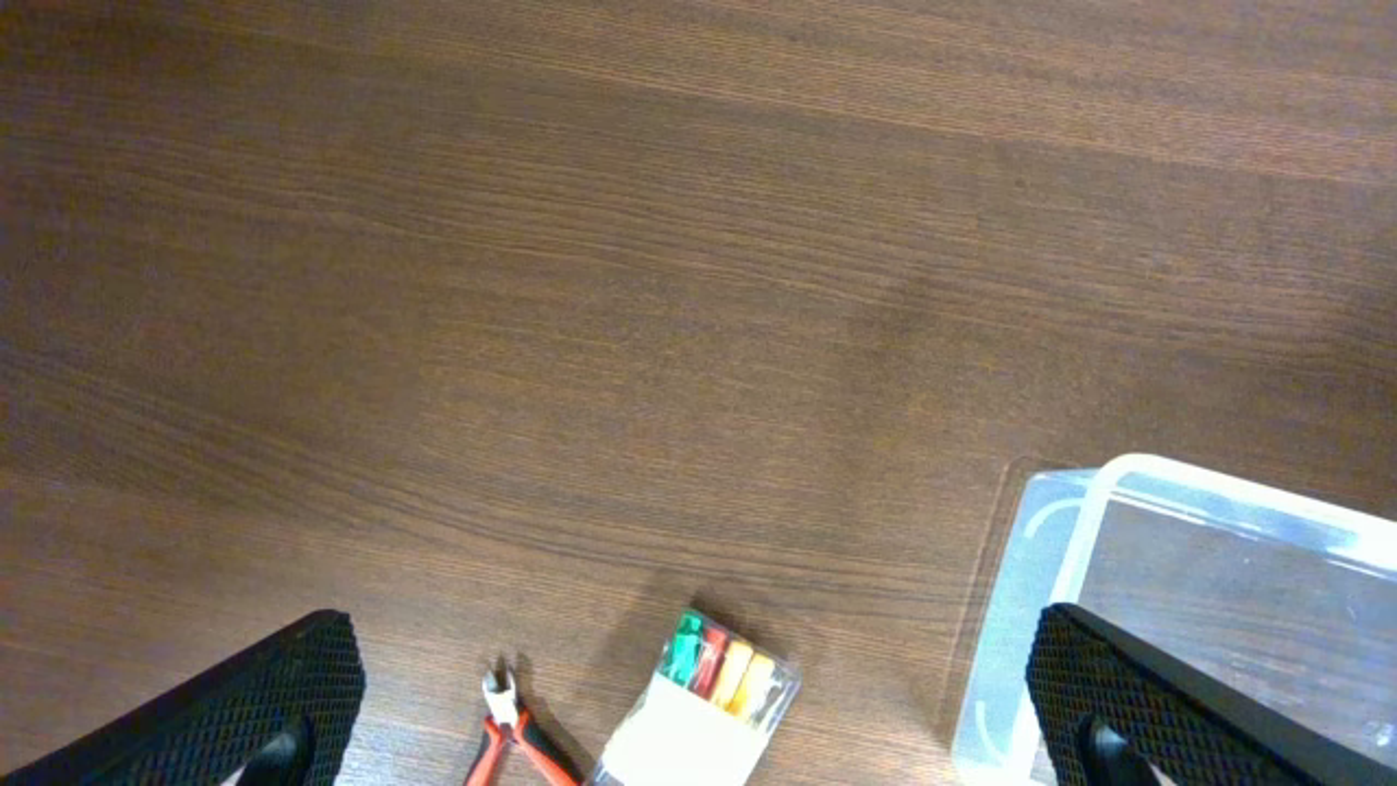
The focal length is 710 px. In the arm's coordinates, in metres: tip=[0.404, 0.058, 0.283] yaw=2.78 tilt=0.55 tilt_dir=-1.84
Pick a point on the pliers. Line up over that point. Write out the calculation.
Pliers: at (511, 728)
Spot straight below the gripper: (727, 507)
Error right in the picture ≈ -0.113 m
Error up in the picture ≈ -0.117 m
Picture right, in the arm's axes = (cos(yaw), sin(yaw)) = (cos(2.78), sin(2.78)) = (-0.935, 0.354)
Picture up, in the arm's axes = (-sin(yaw), cos(yaw)) = (-0.354, -0.935)
Move = error right × picture right + error up × picture up = -0.113 × (-0.935, 0.354) + (-0.117) × (-0.354, -0.935) = (0.147, 0.069) m
New position = tip + move = (0.404, 0.058) + (0.147, 0.069) = (0.551, 0.127) m
Length of the move = √(0.147² + 0.069²) = 0.162 m
Lined up already (within 0.02 m)? 0.162 ≥ 0.02, so no
